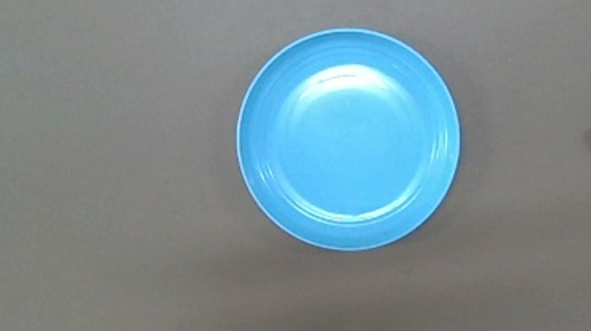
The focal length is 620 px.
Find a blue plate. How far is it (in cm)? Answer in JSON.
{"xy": [348, 131], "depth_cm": 56.6}
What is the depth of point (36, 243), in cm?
58.4
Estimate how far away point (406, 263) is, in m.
0.587
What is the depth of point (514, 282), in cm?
59.0
